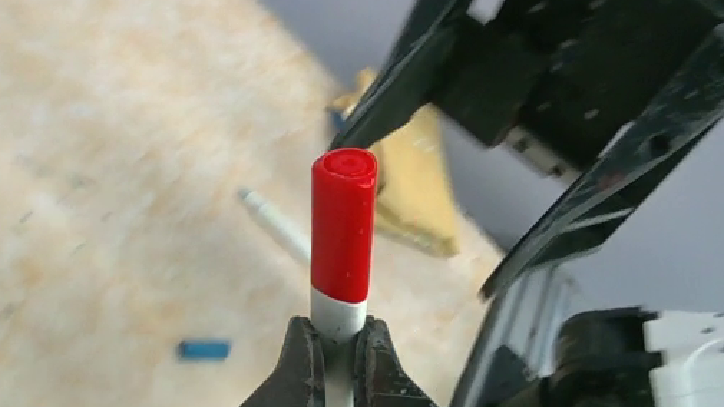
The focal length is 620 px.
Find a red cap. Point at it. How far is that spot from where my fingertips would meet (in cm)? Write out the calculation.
Where the fingertips would meet: at (344, 334), depth ≈ 14.9 cm
Red cap: at (344, 168), depth ≈ 11.4 cm
Ahead = object depth - fingertip depth = 11.4 - 14.9 = -3.5 cm
Right of the fingertips ≈ 0.0 cm
Down from the fingertips ≈ -3.5 cm
Distance = sqrt(ahead^2 + right^2 + down^2) = sqrt((-3.5)^2 + 0.0^2 + (-3.5)^2) = 4.9 cm
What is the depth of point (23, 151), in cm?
38.7
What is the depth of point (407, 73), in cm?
25.2
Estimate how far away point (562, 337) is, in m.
0.458
